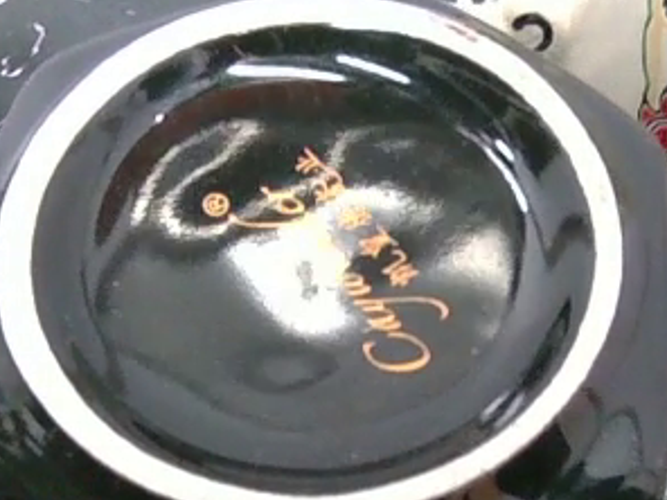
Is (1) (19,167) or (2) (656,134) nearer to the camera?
(1) (19,167)

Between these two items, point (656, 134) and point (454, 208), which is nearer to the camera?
point (454, 208)

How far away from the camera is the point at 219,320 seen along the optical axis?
0.287ft

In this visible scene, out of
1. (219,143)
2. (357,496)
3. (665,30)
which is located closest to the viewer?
(357,496)

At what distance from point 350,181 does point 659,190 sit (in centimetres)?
3.2

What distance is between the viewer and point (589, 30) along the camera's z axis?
0.595 feet

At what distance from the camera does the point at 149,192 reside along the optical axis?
0.307 ft

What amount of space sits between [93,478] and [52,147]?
0.112 feet

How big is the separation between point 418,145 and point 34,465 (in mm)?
49

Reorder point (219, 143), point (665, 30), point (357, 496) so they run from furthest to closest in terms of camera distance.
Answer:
point (665, 30) > point (219, 143) > point (357, 496)

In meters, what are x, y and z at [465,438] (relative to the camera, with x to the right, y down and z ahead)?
(0.012, 0.017, 0.078)

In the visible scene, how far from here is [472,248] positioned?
0.295ft

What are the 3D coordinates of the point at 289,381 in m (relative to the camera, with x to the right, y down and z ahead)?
(-0.004, 0.013, 0.084)

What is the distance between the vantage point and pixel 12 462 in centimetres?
8.0

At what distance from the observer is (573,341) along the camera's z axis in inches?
3.20

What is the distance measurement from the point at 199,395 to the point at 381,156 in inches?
1.24

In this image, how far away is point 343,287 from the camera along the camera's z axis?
0.09 meters

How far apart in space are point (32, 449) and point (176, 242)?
0.03m

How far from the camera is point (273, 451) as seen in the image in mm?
79

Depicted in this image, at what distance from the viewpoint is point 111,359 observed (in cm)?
8.4

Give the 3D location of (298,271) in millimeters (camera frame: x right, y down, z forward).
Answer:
(-3, 2, 90)

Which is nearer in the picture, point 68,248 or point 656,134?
point 68,248

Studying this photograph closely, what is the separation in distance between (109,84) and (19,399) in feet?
0.11
